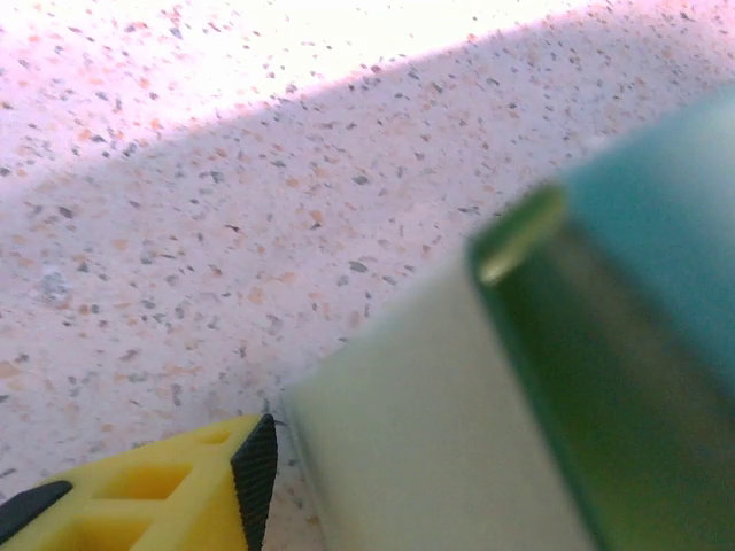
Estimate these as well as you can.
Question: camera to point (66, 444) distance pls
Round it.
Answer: It's roughly 0.09 m from the lens.

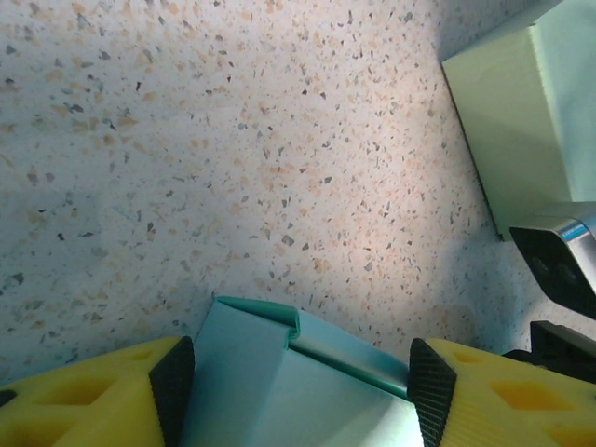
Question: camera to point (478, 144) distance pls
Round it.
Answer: It's roughly 0.19 m from the lens.

